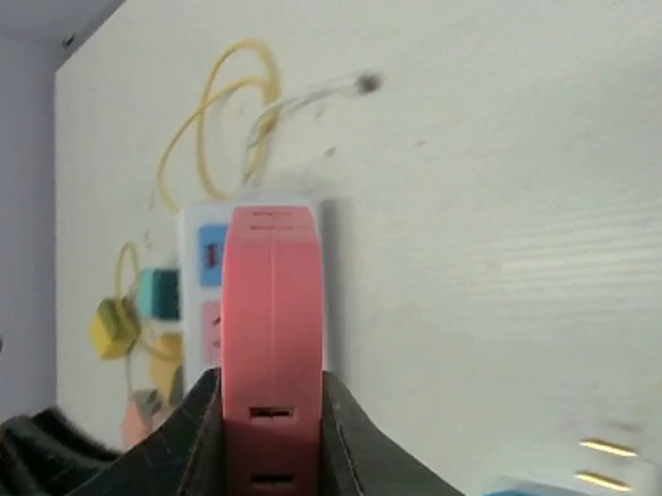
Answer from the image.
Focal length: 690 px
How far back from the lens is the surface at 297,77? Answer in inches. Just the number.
16.6

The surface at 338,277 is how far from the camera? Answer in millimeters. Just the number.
382

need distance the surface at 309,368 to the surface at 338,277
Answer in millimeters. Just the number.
274

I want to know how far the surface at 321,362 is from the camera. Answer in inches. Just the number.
4.3

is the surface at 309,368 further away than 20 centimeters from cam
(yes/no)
no

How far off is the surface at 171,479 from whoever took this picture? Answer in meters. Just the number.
0.083

